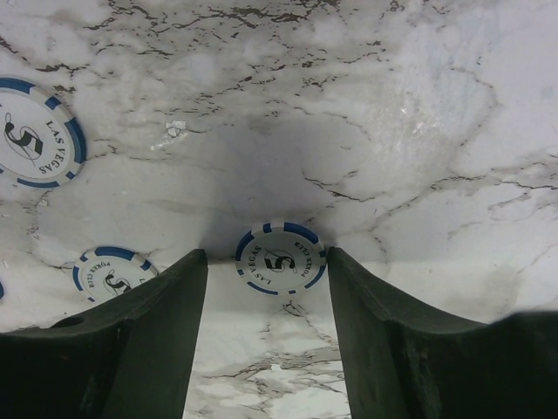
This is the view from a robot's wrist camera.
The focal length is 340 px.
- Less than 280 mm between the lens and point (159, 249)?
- Yes.
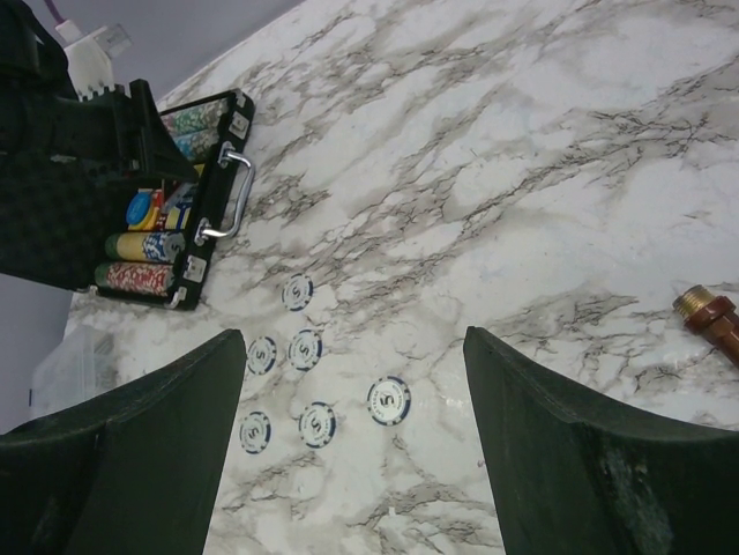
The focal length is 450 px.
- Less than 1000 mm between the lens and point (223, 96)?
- Yes.
